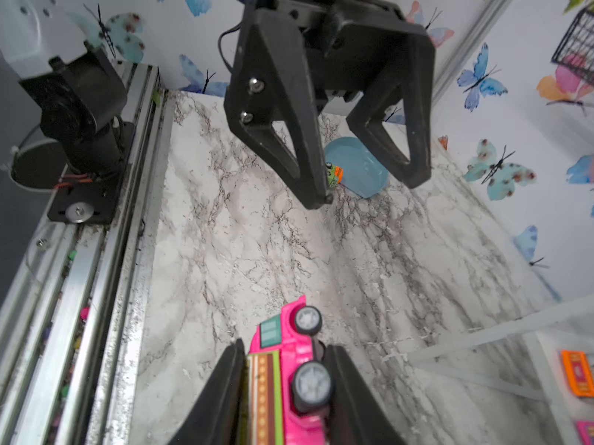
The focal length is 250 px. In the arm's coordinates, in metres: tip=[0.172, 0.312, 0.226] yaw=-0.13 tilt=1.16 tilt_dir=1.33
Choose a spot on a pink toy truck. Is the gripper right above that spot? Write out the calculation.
Pink toy truck: at (287, 370)
Going straight down, the gripper lands at: (280, 363)
Error right in the picture ~ -0.001 m
Error up in the picture ~ -0.004 m
Picture right, in the arm's axes = (cos(yaw), sin(yaw)) = (cos(-0.13), sin(-0.13)) = (0.992, -0.130)
Picture up, in the arm's axes = (-sin(yaw), cos(yaw)) = (0.130, 0.992)
Move = error right * picture right + error up * picture up = -0.001 * (0.992, -0.130) + (-0.004) * (0.130, 0.992) = (-0.002, -0.004) m
New position = tip + move = (0.172, 0.312) + (-0.002, -0.004) = (0.170, 0.308) m
Distance to move = sqrt((-0.002)**2 + (-0.004)**2) = 0.004 m
Lined up (within 0.02 m)? 0.004 < 0.02, so yes
